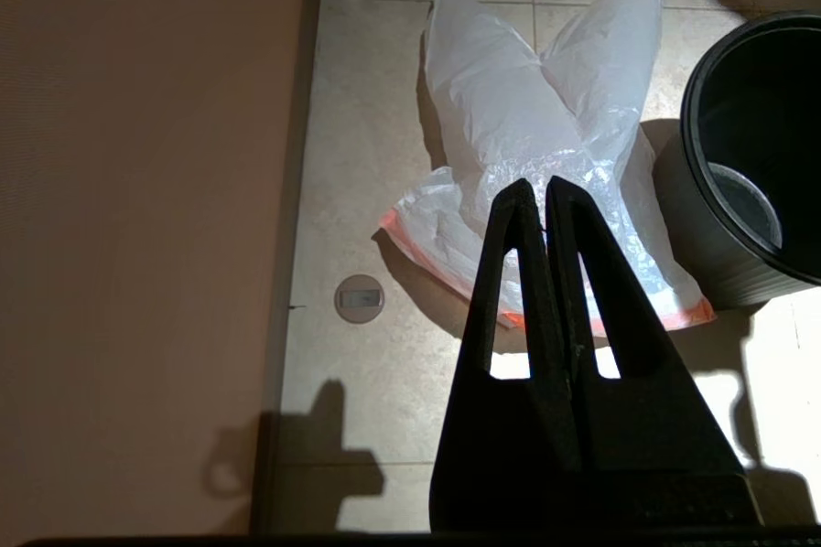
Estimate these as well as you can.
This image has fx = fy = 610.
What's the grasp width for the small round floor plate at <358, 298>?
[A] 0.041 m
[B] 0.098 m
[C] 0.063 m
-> [C] 0.063 m
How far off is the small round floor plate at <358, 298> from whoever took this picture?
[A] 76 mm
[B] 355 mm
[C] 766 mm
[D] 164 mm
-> [C] 766 mm
